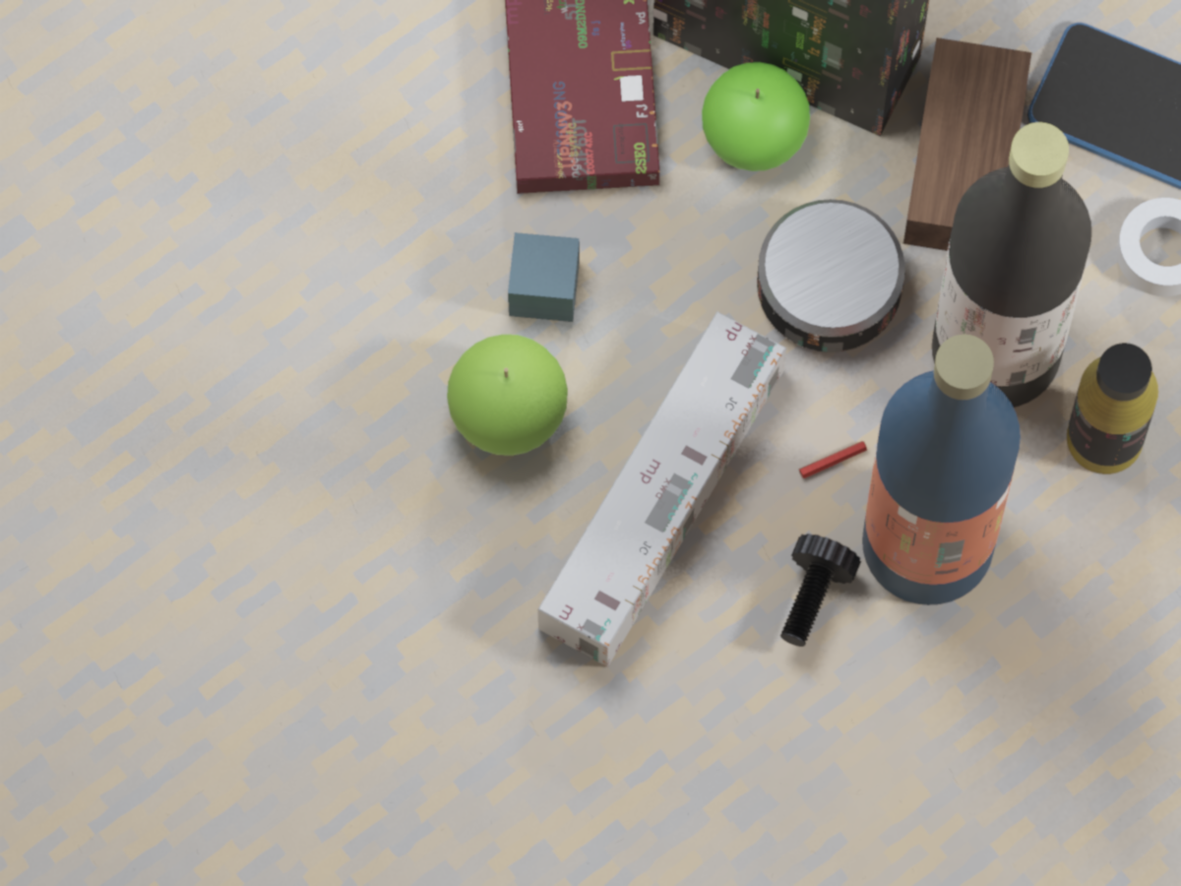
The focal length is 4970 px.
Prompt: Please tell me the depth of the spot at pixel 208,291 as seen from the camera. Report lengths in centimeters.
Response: 290 centimeters

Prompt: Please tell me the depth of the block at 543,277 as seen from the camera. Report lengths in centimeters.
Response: 286 centimeters

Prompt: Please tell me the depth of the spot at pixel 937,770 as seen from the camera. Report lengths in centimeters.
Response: 281 centimeters

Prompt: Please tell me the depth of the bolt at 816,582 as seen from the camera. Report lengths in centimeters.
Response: 282 centimeters

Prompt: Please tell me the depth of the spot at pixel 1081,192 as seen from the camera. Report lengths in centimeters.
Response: 292 centimeters

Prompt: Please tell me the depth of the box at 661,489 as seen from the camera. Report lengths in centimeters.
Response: 282 centimeters

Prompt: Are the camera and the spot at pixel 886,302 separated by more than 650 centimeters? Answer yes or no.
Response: No

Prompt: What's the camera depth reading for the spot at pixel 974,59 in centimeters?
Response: 291 centimeters

